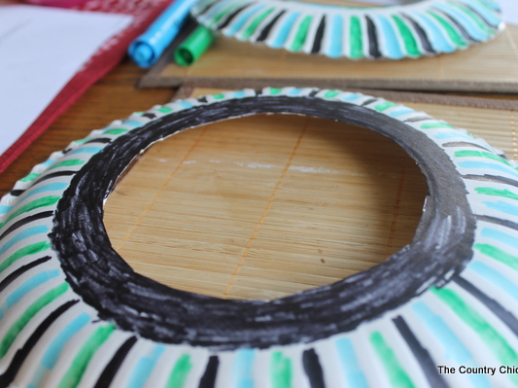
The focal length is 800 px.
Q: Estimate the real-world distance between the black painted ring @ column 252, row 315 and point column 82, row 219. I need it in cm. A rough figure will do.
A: 9 centimeters
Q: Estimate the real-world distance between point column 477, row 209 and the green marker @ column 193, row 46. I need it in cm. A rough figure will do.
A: 27 centimeters
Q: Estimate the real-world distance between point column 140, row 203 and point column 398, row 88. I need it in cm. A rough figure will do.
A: 18 centimeters
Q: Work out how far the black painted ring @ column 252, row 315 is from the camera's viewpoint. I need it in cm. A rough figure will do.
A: 27 centimeters
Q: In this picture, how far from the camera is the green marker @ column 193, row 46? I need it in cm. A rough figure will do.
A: 52 centimeters
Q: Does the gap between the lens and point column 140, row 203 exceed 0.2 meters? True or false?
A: True
